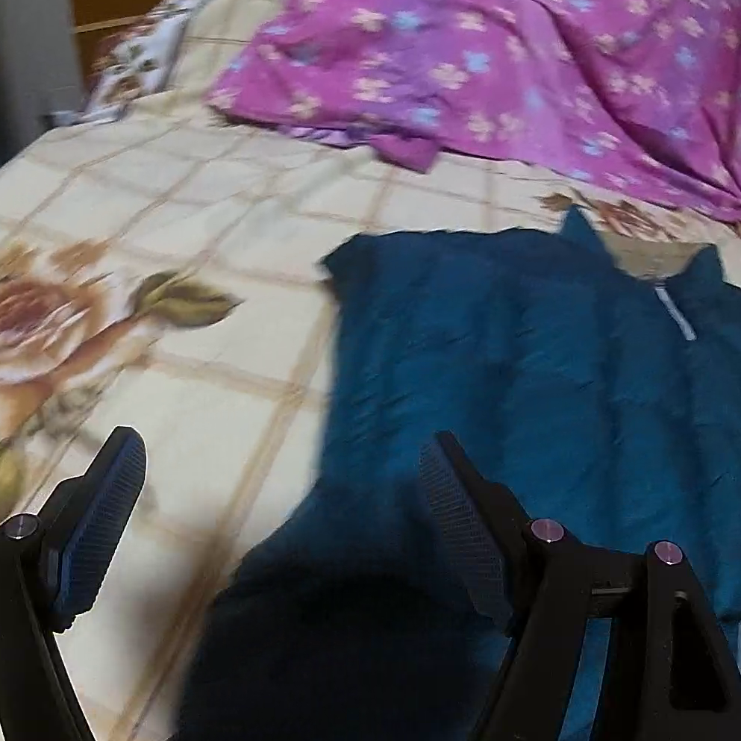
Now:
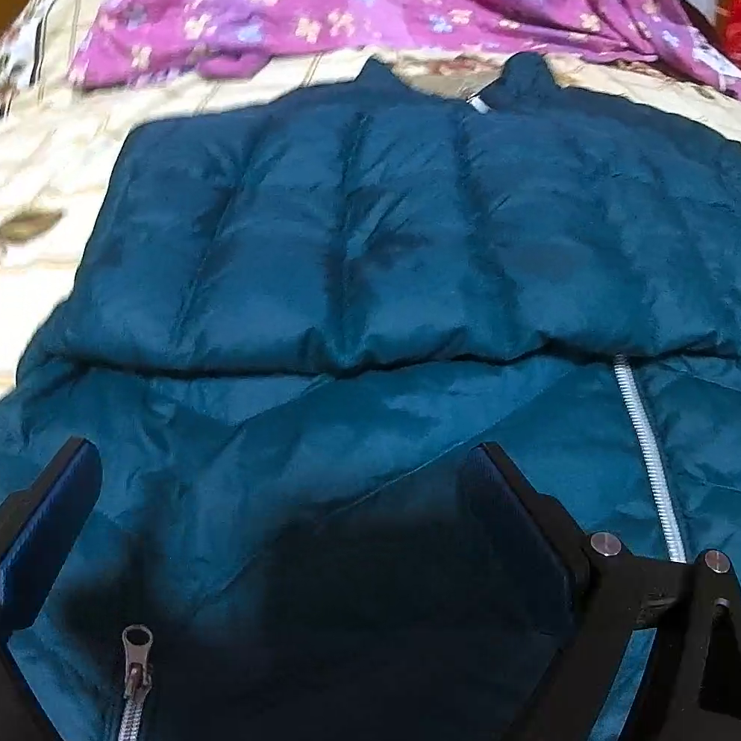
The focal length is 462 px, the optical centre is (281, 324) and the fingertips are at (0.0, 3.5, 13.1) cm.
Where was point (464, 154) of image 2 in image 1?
[689, 402]
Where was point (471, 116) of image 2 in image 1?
[688, 342]
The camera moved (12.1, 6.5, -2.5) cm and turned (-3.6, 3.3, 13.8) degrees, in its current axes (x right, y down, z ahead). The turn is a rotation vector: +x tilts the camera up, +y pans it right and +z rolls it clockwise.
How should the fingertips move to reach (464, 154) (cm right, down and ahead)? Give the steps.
In image 1: (689, 402)
Lens distortion: too large to triangulate
Depth ≈ 21.4 cm
Right of the camera ≈ 9.5 cm
Down from the camera ≈ -8.9 cm
From the fingertips = (right, down, depth) - fingertips = (9.5, -8.9, 21.4) - (0.0, 3.5, 13.1) = (9.5, -12.4, 8.3) cm
Would closing now pinch that exact spot? no
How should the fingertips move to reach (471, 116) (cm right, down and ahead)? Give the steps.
In image 1: (688, 342)
Lens distortion: too large to triangulate
Depth ≈ 23.7 cm
Right of the camera ≈ 11.3 cm
Down from the camera ≈ -12.4 cm
From the fingertips = (right, down, depth) - fingertips = (11.3, -12.4, 23.7) - (0.0, 3.5, 13.1) = (11.3, -15.9, 10.6) cm
Would closing now pinch that exact spot? no
